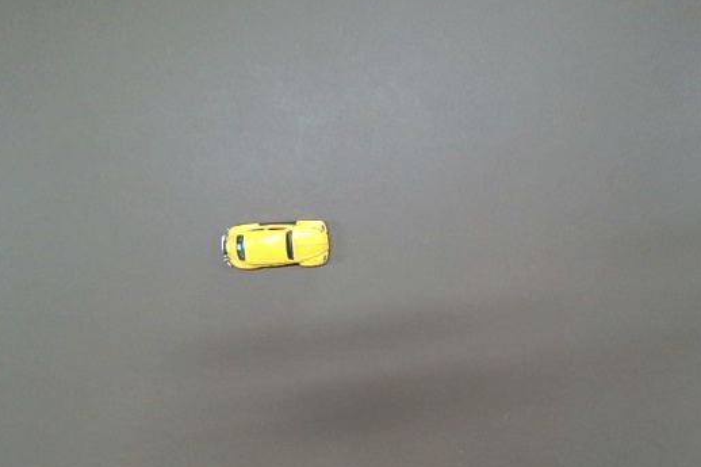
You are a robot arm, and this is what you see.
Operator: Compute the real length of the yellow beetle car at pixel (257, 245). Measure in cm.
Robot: roughly 11.1 centimeters
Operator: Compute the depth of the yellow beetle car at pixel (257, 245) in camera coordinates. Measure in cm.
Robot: roughly 53.3 centimeters
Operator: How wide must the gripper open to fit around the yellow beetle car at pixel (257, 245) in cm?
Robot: roughly 4.5 centimeters
